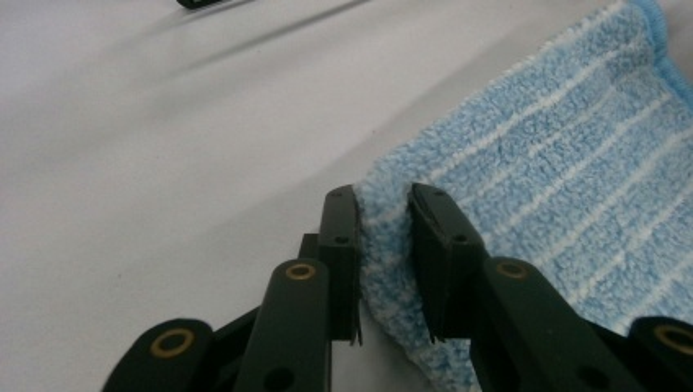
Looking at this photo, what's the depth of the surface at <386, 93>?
14.1 centimeters
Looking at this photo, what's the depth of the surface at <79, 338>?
9.1 centimeters
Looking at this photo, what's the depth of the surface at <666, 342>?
5.2 centimeters
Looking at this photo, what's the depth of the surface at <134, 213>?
10.5 centimeters
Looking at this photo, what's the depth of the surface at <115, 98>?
11.8 centimeters
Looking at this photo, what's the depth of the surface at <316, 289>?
6.2 centimeters
